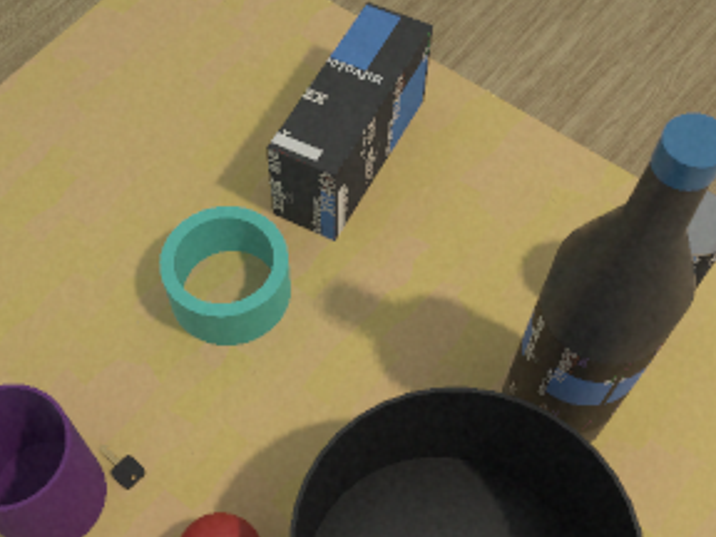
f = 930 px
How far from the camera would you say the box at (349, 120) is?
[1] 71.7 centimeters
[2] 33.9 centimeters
1

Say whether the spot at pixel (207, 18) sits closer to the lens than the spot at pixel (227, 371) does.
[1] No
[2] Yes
1

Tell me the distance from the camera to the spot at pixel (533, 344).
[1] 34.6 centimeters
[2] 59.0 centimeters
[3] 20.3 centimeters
2

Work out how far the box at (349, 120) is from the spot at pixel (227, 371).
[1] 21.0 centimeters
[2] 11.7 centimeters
1

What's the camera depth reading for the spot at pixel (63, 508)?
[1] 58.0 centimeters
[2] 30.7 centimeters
1

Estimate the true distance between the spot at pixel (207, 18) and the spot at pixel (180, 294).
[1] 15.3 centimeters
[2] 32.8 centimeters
2

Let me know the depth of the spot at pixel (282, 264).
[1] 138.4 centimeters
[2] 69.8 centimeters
2

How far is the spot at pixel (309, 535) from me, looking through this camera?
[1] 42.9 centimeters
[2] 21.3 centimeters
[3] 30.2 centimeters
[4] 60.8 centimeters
4

